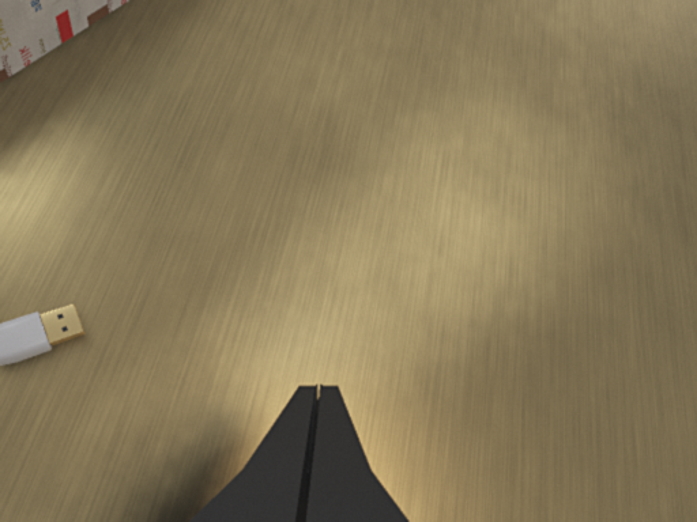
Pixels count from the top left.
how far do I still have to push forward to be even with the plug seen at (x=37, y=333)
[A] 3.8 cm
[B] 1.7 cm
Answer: [A]
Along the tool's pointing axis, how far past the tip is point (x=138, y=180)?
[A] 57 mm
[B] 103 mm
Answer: [B]
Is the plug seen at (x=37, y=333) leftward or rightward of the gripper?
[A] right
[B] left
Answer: [B]
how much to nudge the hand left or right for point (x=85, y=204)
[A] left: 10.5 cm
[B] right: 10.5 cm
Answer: [A]
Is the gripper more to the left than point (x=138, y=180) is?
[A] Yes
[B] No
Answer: [B]
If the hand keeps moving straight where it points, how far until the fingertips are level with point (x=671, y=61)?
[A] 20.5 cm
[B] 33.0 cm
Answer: [B]
